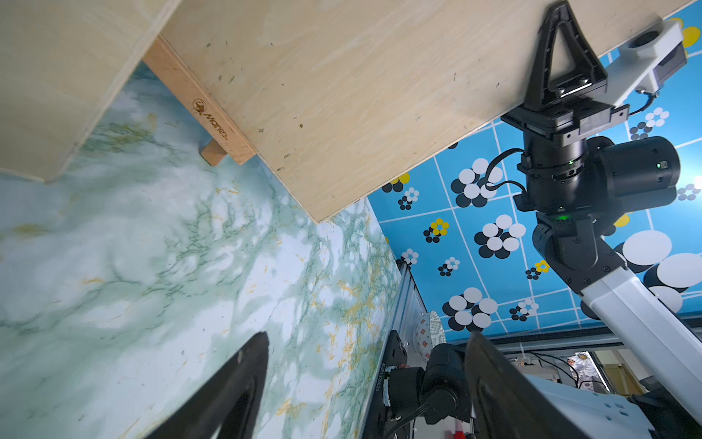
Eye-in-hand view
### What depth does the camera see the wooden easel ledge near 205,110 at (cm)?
22.1 cm

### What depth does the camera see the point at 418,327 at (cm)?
56.6 cm

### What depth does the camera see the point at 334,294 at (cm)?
38.7 cm

